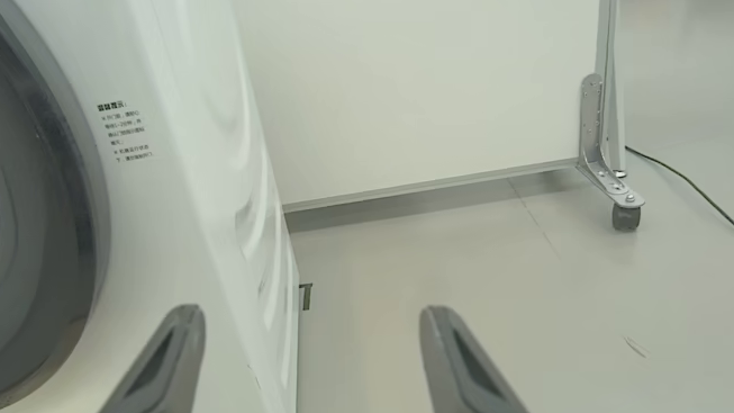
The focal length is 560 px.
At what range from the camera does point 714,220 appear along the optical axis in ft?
3.094

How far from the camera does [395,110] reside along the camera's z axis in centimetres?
101.4

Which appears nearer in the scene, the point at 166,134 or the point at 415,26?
the point at 166,134

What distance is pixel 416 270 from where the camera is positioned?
93.8 centimetres

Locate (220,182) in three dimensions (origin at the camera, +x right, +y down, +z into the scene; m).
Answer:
(-0.132, -0.022, 0.496)

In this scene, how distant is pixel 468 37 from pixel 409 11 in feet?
0.347

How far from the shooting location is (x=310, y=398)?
0.686 m

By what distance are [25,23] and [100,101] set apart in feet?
0.213

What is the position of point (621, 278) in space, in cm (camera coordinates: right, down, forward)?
(36.2, 10.6, 83.6)

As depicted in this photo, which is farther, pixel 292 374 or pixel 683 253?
pixel 683 253

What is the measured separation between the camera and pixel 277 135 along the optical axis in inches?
39.51

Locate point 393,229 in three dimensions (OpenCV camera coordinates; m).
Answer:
(0.049, 0.044, 1.089)

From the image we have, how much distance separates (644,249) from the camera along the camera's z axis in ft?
2.935

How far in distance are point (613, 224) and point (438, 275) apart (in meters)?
0.297

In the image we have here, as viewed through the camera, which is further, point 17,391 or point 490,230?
point 490,230

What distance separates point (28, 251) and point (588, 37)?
92.7cm

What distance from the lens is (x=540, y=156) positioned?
1071mm

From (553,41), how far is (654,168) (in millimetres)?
330

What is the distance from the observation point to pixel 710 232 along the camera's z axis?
3.002 feet

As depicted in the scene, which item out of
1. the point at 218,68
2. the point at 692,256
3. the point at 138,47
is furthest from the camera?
the point at 692,256

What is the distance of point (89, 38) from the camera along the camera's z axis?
0.369m

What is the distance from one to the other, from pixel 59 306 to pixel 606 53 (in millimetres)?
950

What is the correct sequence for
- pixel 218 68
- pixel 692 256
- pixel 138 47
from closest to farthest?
pixel 138 47 < pixel 218 68 < pixel 692 256
